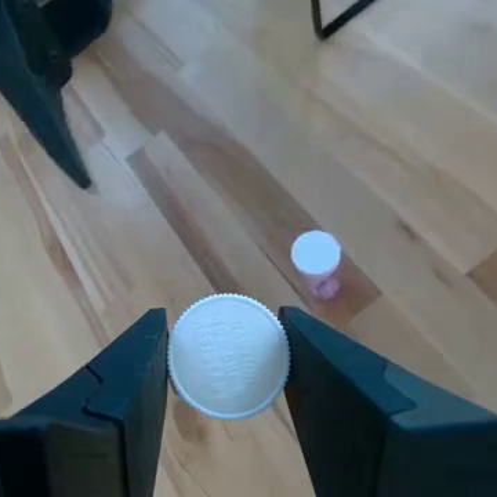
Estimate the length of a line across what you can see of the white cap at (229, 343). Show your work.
Real span ~ 2.6 cm
Edges: (229, 294), (229, 418)
Span in the image = 418 - 294 = 124 px
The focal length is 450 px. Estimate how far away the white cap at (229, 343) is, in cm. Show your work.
Distance from the camera = focal length * real span / span in the image = 450 * 2.6 / 124 = 9.4 cm
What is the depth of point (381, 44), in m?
0.360
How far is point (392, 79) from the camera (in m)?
0.344
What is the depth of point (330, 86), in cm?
36.1
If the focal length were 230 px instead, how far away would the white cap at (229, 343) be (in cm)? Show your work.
Distance from the camera = focal length * real span / span in the image = 230 * 2.6 / 124 = 4.8 cm
